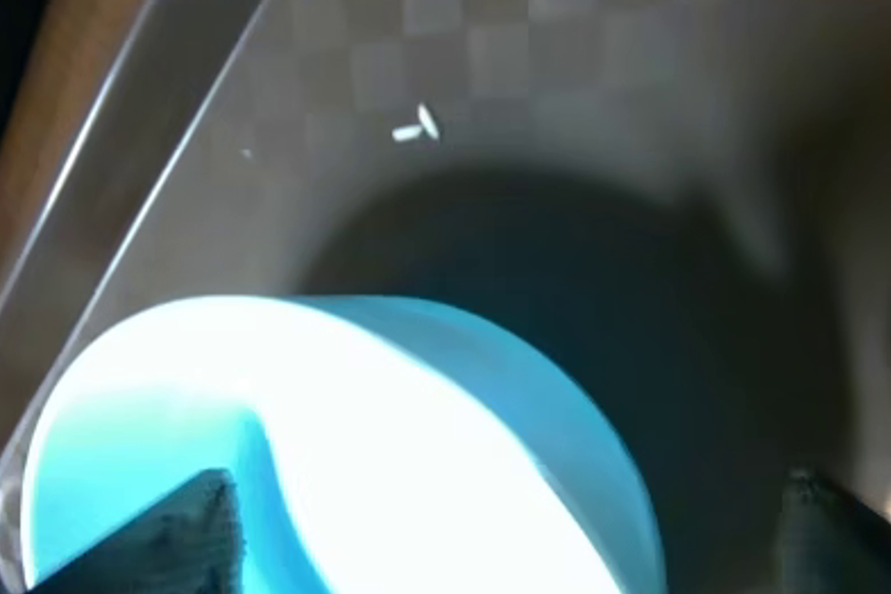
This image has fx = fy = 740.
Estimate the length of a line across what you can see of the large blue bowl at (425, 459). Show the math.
Physical size: about 10.6 cm
Edges: (26, 486), (642, 486)
Apparent size = 642 - 26 = 616 px
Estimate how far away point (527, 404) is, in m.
0.112
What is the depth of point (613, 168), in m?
0.129
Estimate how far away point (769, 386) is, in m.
0.127
